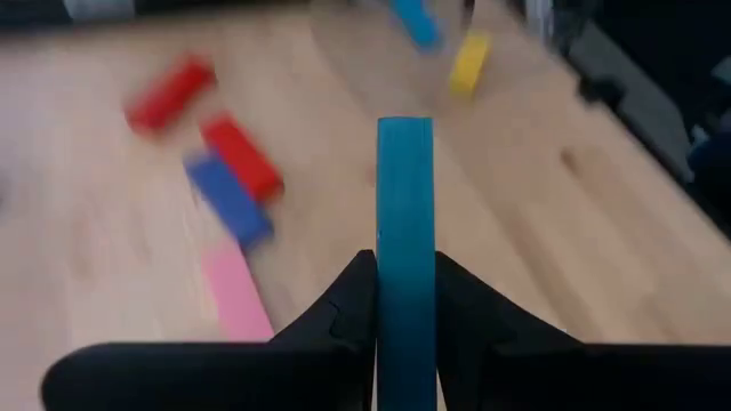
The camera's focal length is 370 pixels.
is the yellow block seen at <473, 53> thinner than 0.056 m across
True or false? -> true
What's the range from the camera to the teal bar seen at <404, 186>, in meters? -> approximately 0.09 m
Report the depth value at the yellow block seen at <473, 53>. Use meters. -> approximately 0.35 m
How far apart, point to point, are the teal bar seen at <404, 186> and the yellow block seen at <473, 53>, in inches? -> approximately 12 in
